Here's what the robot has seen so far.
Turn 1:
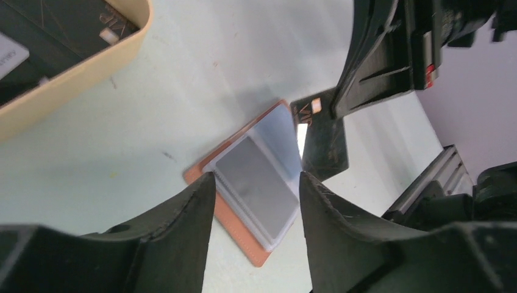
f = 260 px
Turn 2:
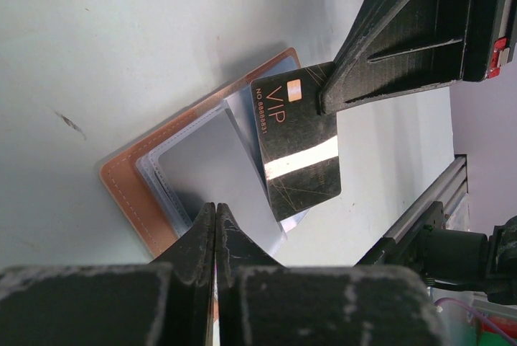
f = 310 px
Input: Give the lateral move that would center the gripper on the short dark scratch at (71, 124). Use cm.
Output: left 5.8 centimeters
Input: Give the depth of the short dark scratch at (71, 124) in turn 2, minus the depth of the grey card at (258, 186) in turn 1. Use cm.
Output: -11.8 centimeters
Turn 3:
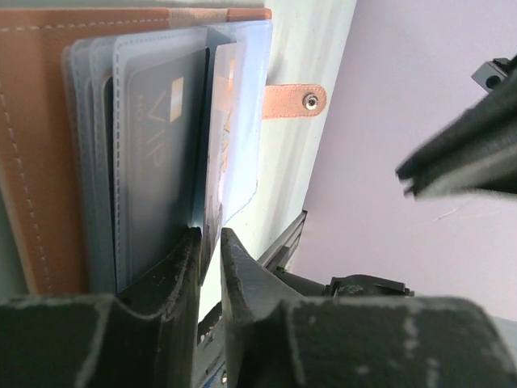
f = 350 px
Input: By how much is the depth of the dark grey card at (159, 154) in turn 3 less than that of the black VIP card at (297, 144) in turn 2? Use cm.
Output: 8.5 centimeters
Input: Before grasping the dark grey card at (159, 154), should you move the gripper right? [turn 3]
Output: no
